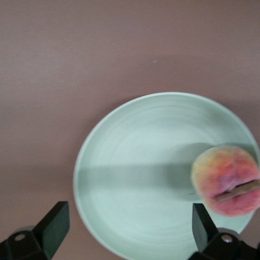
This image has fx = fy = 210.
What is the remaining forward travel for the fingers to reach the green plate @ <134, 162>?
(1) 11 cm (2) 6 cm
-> 1
